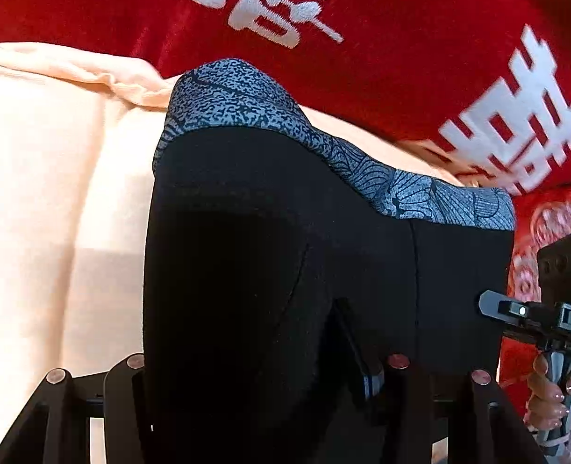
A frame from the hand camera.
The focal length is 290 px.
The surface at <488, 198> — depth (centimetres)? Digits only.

17.9

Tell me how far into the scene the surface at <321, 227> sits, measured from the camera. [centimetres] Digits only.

11.2

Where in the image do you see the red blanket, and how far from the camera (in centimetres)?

<359, 28>, 21.9 centimeters

